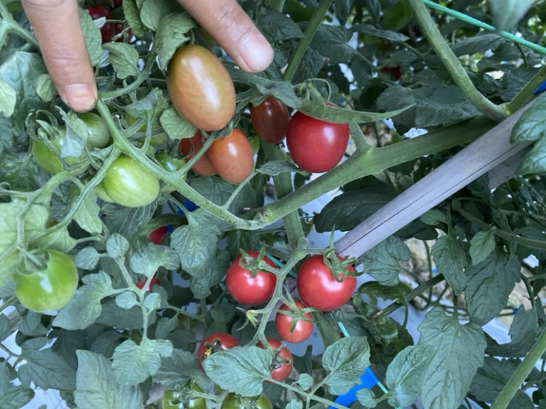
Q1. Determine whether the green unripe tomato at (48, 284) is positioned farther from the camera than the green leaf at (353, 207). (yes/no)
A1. No

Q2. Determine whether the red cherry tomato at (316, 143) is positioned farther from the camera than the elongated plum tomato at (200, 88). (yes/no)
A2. Yes

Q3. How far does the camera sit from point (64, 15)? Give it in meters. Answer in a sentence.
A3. The estimated depth of point (64, 15) from the camera is 0.21 m.

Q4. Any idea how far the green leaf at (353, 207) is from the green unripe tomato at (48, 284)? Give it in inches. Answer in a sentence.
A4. The straight-line distance between the green leaf at (353, 207) and the green unripe tomato at (48, 284) is 8 in.

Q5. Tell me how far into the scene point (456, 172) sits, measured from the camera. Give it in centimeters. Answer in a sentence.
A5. Point (456, 172) appears at a camera distance of 30 cm.

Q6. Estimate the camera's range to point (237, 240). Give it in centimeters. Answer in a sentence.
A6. Point (237, 240) is at a depth of 37 cm.

